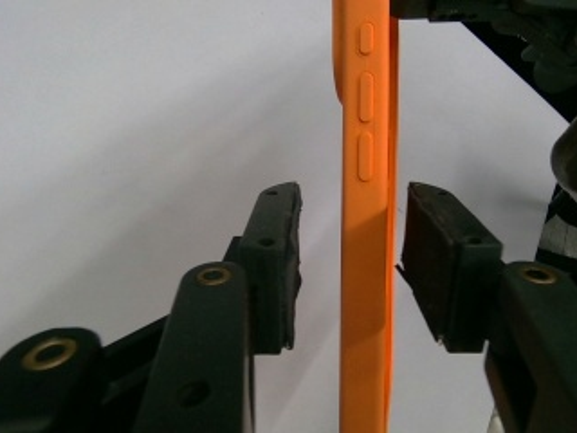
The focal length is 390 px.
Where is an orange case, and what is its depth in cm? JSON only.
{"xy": [363, 22], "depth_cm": 9.5}
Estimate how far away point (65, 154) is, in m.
0.191
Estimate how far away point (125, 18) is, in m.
0.239
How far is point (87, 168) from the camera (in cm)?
19.3
